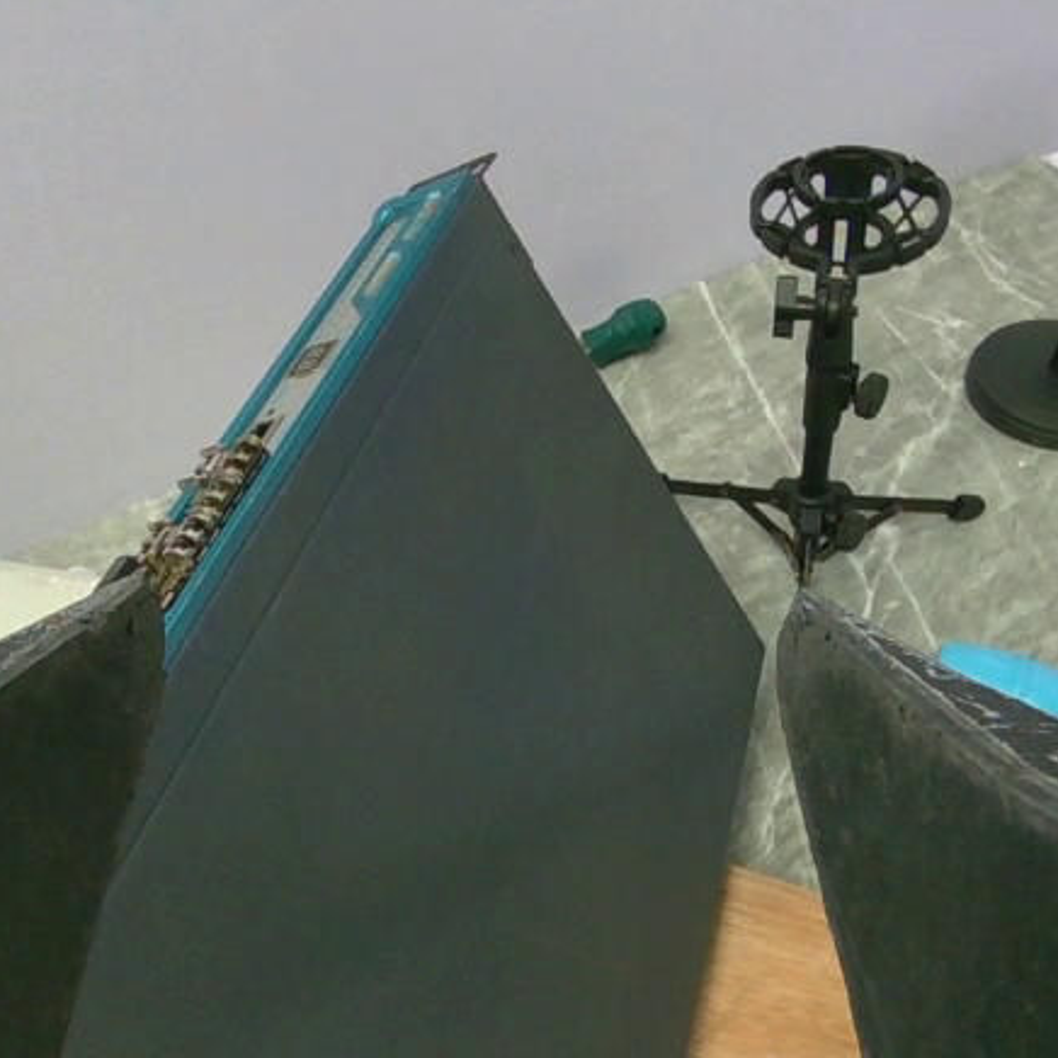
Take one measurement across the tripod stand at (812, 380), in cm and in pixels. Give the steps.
Physical size ≈ 20.5 cm
Opposite edges: (787, 163), (832, 548)
Size in pixels = √((832 − 787)² + (548 − 163)²) = 388 px
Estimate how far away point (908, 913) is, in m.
0.10
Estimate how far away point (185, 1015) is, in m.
0.23
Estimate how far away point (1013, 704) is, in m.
0.10
